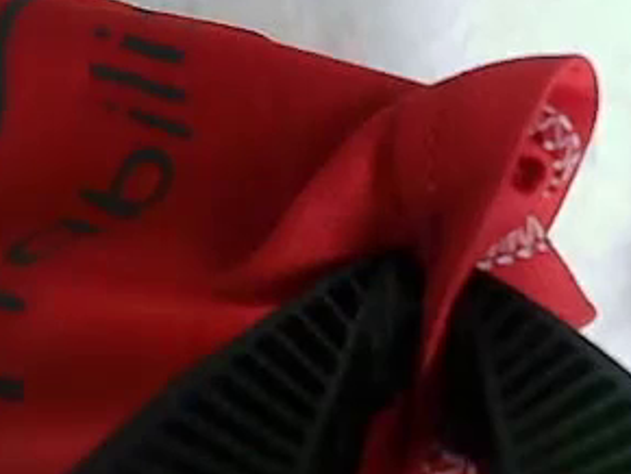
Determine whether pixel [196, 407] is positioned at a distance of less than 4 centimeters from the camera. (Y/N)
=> N
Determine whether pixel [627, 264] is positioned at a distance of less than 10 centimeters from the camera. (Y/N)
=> N
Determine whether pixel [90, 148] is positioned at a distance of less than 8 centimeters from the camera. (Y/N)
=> N
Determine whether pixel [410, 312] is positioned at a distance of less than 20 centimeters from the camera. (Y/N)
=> Y
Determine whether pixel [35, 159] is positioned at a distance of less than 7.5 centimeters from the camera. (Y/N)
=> N
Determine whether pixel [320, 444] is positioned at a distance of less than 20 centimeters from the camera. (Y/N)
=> Y
